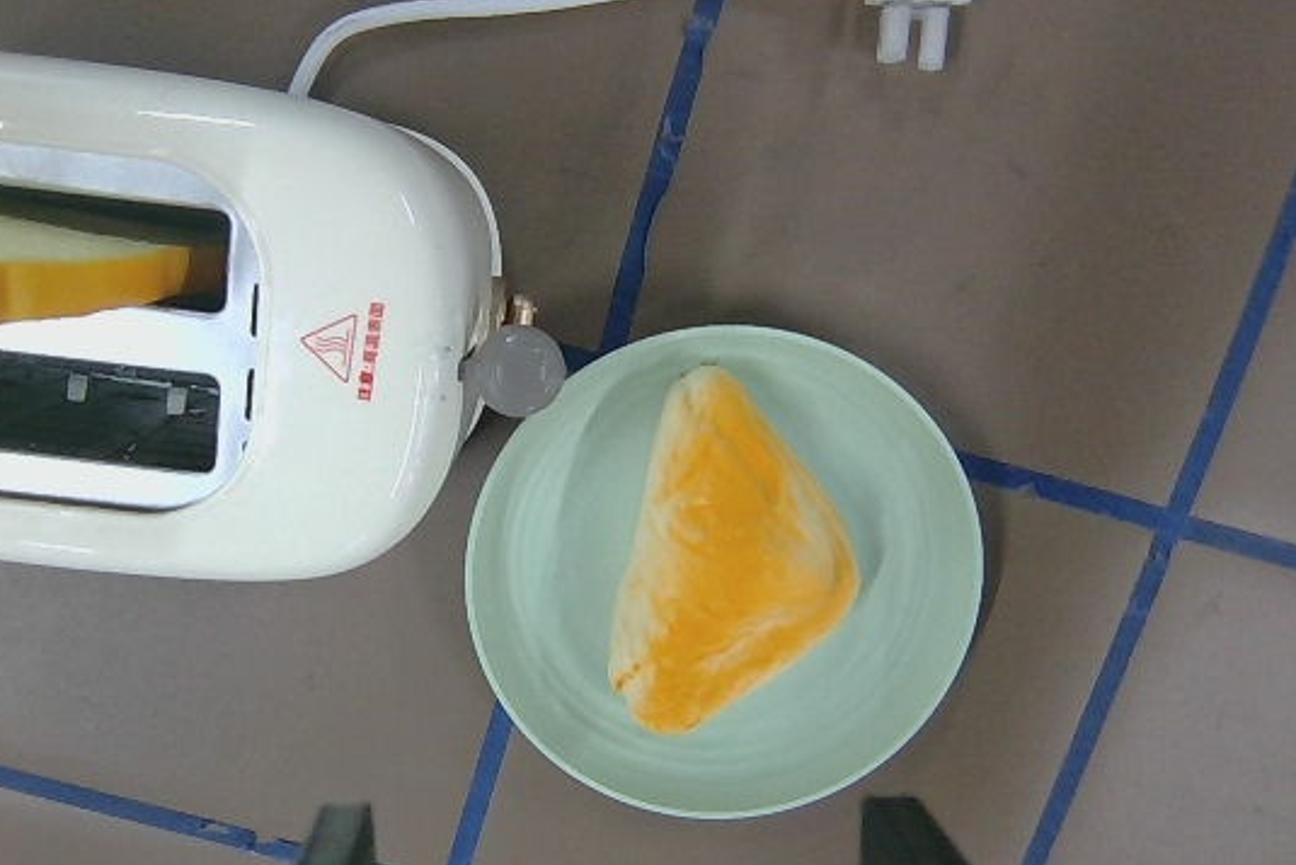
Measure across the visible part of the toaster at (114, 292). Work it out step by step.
Physical size ~ 13.0 cm
Edges: (85, 568), (138, 72)
Size in the image = sqrt((138 - 85)**2 + (568 - 72)**2) = 499 px
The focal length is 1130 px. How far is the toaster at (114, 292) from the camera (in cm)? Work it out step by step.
Distance from the camera = focal length * physical size / size in the image = 1130 * 13.0 / 499 = 29.4 cm
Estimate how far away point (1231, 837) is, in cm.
47.6
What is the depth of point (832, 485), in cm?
44.5
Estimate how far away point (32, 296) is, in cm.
23.9
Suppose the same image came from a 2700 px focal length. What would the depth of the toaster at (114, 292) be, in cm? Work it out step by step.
Distance from the camera = focal length * physical size / size in the image = 2700 * 13.0 / 499 = 70.3 cm
